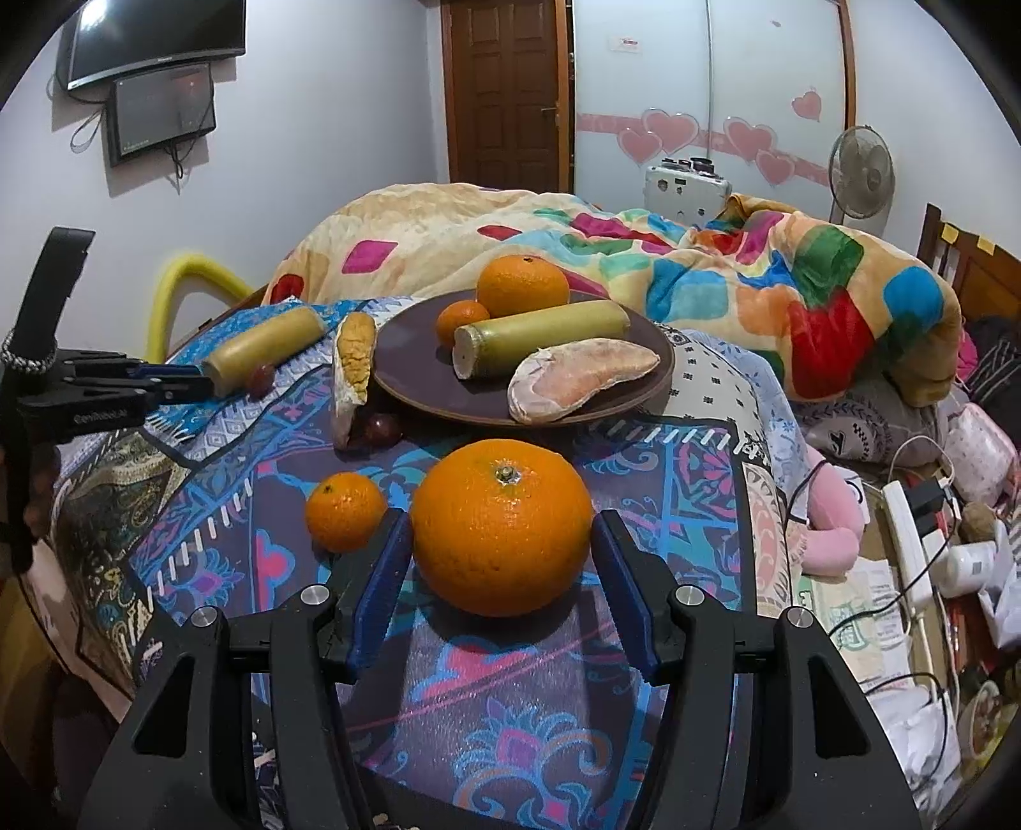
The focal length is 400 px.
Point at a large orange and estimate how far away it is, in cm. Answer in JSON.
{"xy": [501, 517], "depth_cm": 10.5}
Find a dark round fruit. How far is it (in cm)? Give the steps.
Location: (381, 430)
Opposite edges: (362, 430), (402, 430)
Apparent span = 402 − 362 = 40 px
Physical span ≈ 2.1 cm
Depth = focal length × physical span ÷ apparent span = 400 × 2.1 ÷ 40 = 21.0 cm
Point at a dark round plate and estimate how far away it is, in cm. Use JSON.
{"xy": [413, 370], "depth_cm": 23.8}
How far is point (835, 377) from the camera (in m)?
0.366
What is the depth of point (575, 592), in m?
0.133
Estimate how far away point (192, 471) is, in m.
0.178
